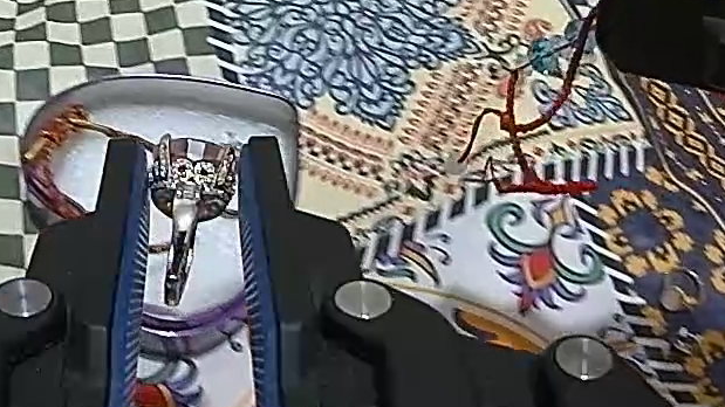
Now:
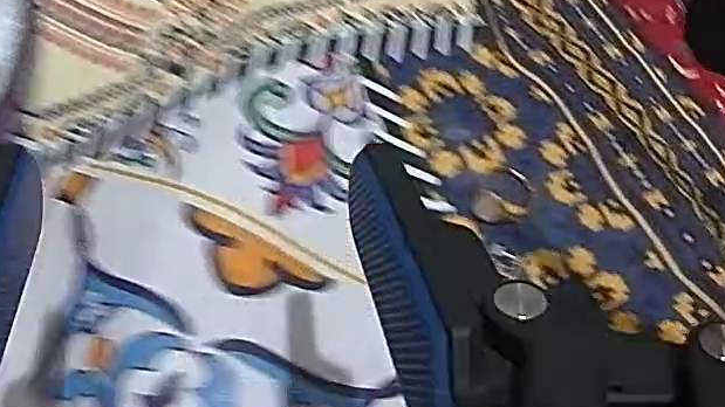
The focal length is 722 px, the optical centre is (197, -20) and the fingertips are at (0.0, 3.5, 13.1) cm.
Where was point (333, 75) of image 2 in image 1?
[551, 197]
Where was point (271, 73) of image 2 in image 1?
[505, 196]
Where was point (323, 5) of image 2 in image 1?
[535, 136]
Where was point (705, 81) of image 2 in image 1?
out of view
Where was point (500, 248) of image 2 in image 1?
[684, 331]
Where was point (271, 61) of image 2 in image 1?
[502, 186]
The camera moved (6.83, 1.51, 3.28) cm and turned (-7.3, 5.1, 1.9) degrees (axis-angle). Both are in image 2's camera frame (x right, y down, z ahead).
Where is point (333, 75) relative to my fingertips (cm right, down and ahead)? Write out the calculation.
Same point in image 1: (551, 197)
Lens distortion: too large to triangulate
Estimated depth: about 21.9 cm
Right of the camera = (x - centre x) * depth / focal length = (333 - 197) * 21.9 / 722 = 4.1 cm
Down from the camera = (y - centre y) * depth / focal length = (75 - (-20)) * 21.9 / 722 = 2.9 cm
From the fingertips = (right, down, depth) - fingertips = (4.1, 2.9, 21.9) - (0.0, 3.5, 13.1) = (4.1, -0.6, 8.8) cm
Between the fingers? no
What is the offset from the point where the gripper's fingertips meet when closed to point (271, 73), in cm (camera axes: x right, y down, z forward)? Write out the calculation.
Same point in image 1: (505, 196)
Lens distortion: too large to triangulate
Estimated depth: about 21.9 cm
Right of the camera = (x - centre x) * depth / focal length = (271 - 197) * 21.9 / 722 = 2.2 cm
Down from the camera = (y - centre y) * depth / focal length = (73 - (-20)) * 21.9 / 722 = 2.8 cm
From the fingertips = (right, down, depth) - fingertips = (2.2, 2.8, 21.9) - (0.0, 3.5, 13.1) = (2.2, -0.7, 8.8) cm
Between the fingers? no
